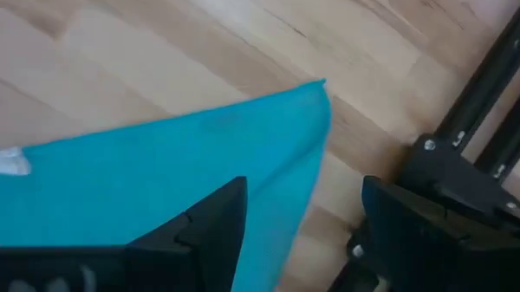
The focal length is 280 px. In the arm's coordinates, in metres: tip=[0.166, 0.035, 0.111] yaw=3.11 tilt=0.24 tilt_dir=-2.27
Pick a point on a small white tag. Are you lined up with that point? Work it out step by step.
Small white tag: at (14, 163)
Spot straight below the gripper: (269, 134)
Gap right in the picture: about -0.184 m
Gap up in the picture: about -0.015 m
Picture right, in the arm's axes = (cos(yaw), sin(yaw)) = (cos(3.11), sin(3.11)) = (-1.000, 0.032)
Picture up, in the arm's axes = (-sin(yaw), cos(yaw)) = (-0.032, -1.000)
Move = gap right * picture right + gap up * picture up = -0.184 * (-1.000, 0.032) + (-0.015) * (-0.032, -1.000) = (0.184, 0.009) m
Target = tip + move = (0.166, 0.035) + (0.184, 0.009) = (0.350, 0.044) m
Distance to move = sqrt(0.184^2 + 0.009^2) = 0.184 m
Lined up (within 0.02 m)? 0.184 >= 0.02, so no
